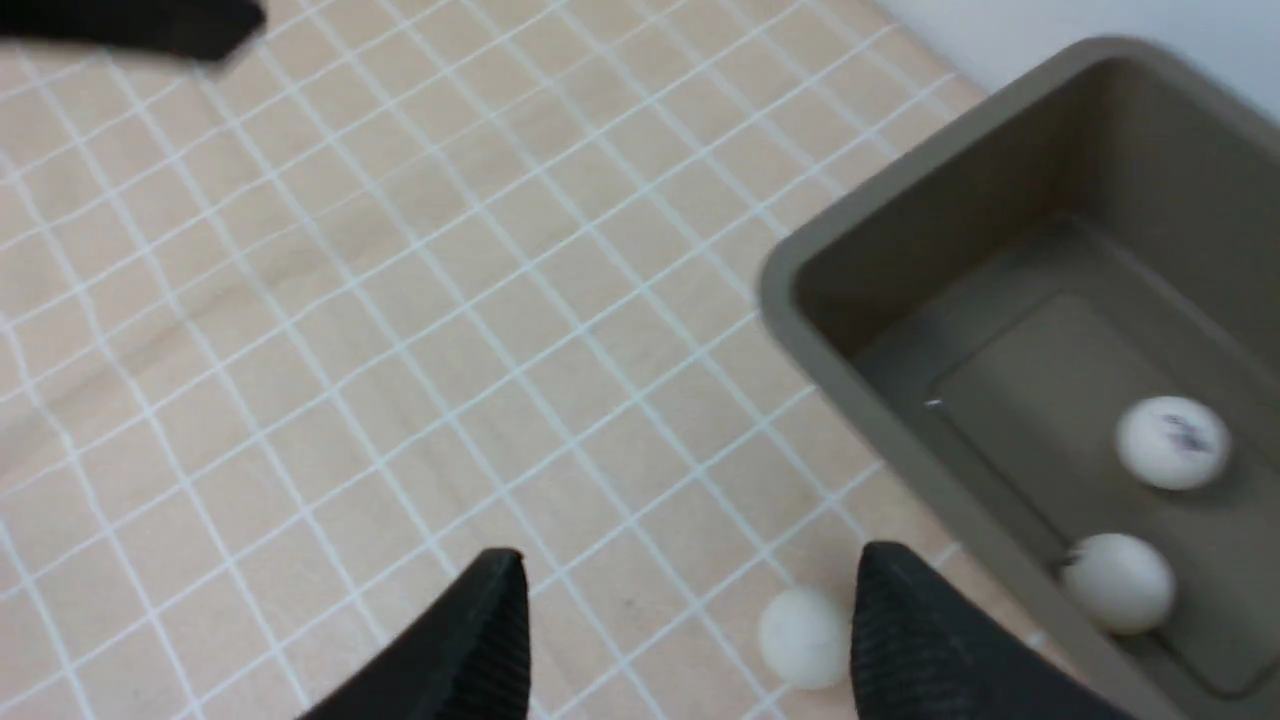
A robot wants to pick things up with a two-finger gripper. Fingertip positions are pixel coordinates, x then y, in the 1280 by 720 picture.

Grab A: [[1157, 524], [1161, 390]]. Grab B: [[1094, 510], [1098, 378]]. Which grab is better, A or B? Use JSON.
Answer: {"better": "A", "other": "slips"}

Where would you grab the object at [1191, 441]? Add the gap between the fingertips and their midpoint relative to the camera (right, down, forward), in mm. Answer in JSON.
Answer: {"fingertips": [[1102, 403], [1212, 509]], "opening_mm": 62, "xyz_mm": [219, 35, 403]}

